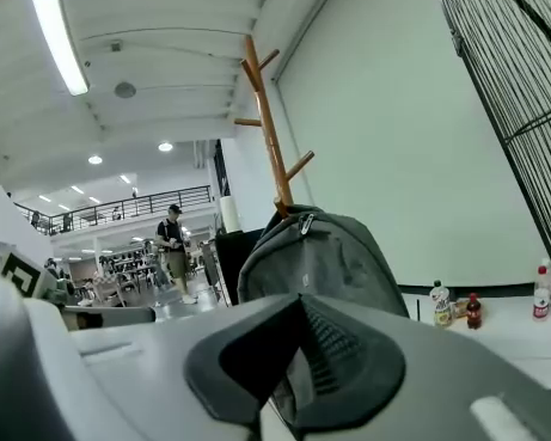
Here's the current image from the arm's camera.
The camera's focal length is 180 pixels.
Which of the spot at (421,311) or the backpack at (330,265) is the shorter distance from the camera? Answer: Closer: the backpack at (330,265)
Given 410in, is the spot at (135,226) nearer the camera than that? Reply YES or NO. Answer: YES.
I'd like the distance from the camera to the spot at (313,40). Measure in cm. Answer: It's 102.5cm away.
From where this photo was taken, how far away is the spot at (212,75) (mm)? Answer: Roughly 1705mm.
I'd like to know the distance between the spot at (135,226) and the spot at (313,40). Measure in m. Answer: Close to 6.737m.
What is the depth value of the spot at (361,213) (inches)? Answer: Around 42.5in.
